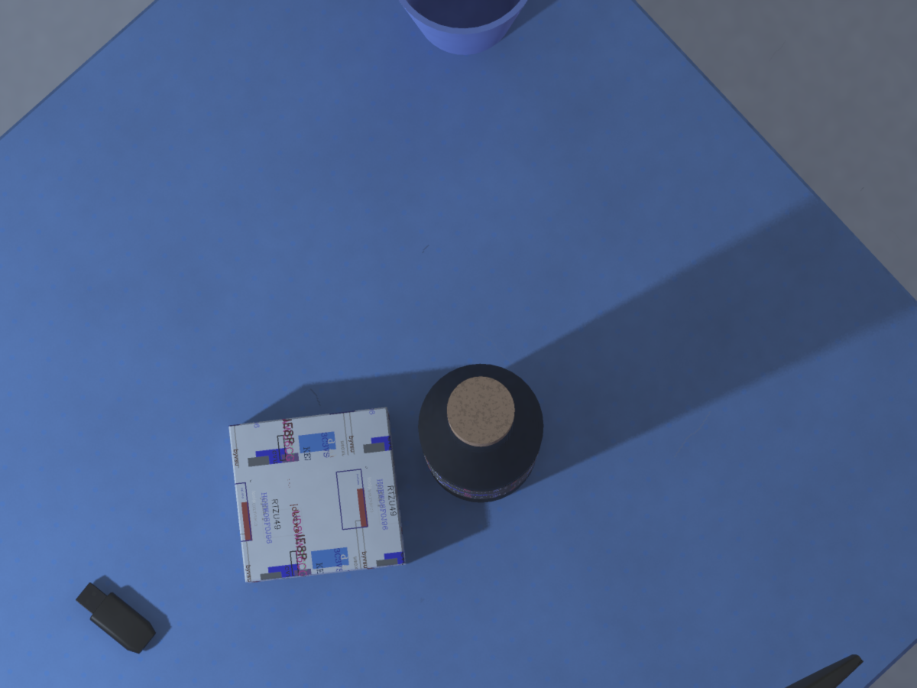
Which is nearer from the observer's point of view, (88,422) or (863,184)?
(88,422)

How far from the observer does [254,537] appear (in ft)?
4.526

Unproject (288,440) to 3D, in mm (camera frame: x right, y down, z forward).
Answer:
(-88, 50, 1385)

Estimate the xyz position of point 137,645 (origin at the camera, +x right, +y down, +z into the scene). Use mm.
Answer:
(-168, 158, 1394)

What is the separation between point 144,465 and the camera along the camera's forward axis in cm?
141.1

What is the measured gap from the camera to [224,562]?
4.611 feet

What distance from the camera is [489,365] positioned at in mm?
1274

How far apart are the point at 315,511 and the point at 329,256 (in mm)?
140

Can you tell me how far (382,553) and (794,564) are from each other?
0.217m

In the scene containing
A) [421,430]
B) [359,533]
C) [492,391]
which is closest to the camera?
[492,391]

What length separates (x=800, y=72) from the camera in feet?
7.549

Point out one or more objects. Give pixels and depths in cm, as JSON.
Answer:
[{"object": "box", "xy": [316, 494], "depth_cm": 138.2}, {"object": "USB stick", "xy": [117, 618], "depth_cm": 139.5}]

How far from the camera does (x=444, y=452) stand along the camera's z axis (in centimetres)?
125.0

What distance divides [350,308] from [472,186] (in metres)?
0.092

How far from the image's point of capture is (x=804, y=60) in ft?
7.553

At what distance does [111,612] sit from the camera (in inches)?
54.93

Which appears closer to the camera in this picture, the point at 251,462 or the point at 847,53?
the point at 251,462

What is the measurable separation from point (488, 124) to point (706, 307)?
15.2 cm
